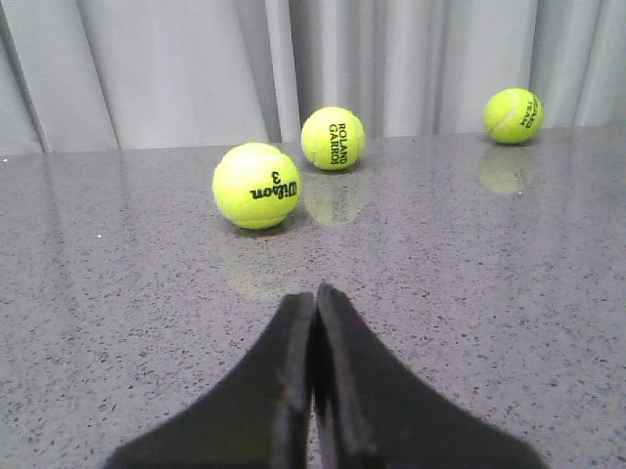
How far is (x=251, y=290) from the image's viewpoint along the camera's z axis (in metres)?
0.30

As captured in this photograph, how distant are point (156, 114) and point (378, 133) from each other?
0.981 ft

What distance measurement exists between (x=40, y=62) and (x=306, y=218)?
0.42 metres

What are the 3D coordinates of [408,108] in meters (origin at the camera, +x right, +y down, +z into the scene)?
(0.126, -0.139, 0.643)

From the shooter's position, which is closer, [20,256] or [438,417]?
[438,417]

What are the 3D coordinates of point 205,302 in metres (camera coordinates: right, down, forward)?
(-0.066, 0.054, 0.292)

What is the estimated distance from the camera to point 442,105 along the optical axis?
66.3 centimetres

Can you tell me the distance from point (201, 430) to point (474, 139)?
0.62m

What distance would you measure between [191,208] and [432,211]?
0.705 ft

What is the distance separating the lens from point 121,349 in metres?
0.26

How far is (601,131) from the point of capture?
0.63 metres

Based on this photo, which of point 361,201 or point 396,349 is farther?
point 361,201

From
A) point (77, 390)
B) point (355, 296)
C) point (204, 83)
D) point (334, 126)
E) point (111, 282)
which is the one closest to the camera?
point (77, 390)

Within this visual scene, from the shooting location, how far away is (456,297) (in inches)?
11.22

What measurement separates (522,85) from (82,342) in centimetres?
59.8

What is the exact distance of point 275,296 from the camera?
0.965 feet

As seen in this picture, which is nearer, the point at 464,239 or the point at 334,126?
the point at 464,239

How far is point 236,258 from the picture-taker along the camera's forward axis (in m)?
0.34

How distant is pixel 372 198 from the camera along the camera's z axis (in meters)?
0.44

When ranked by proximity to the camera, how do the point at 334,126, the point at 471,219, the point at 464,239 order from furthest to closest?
the point at 334,126, the point at 471,219, the point at 464,239

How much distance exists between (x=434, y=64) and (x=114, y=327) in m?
0.53

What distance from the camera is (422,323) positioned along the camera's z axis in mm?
263

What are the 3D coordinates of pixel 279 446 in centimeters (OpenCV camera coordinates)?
(-0.4, 2.9, 6.0)
